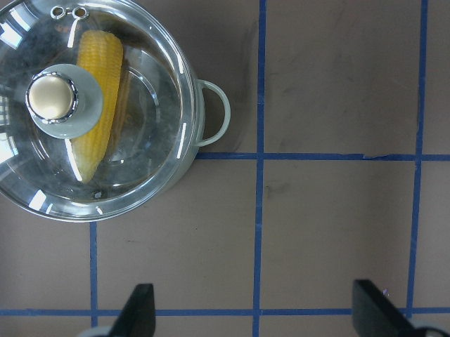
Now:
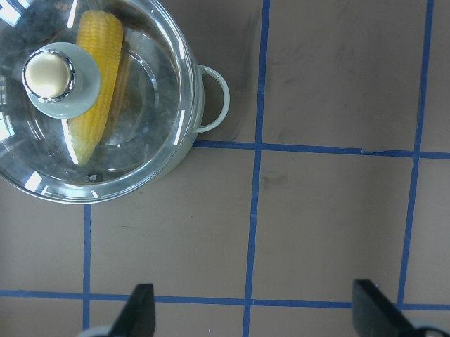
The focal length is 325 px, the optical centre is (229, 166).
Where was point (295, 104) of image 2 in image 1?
[295, 113]
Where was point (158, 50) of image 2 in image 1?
[158, 67]
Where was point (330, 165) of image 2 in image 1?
[333, 172]
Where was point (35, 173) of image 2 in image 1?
[39, 191]
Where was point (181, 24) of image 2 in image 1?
[179, 39]
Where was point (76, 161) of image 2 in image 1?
[81, 179]
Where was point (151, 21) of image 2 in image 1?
[150, 39]
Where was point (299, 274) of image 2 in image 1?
[307, 283]
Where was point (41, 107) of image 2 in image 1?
[45, 128]
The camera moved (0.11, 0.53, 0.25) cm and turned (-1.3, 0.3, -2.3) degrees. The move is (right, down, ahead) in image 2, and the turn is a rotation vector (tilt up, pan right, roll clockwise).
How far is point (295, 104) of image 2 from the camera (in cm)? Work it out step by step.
Match in image 1: (295, 113)
Lens distortion: small
Without the rotation = (295, 113) rotated by (1.3, -0.3, 2.3) degrees = (296, 108)
Disparity in y = 108 - 104 = 4 px, too small to triangulate
Estimated depth ~ 46.8 cm
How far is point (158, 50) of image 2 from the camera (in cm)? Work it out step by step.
Match in image 1: (158, 67)
Lens distortion: small
Without the rotation = (158, 67) rotated by (1.3, -0.3, 2.3) degrees = (160, 56)
Disparity in y = 56 - 50 = 6 px, too small to triangulate
Estimated depth ~ 38.3 cm
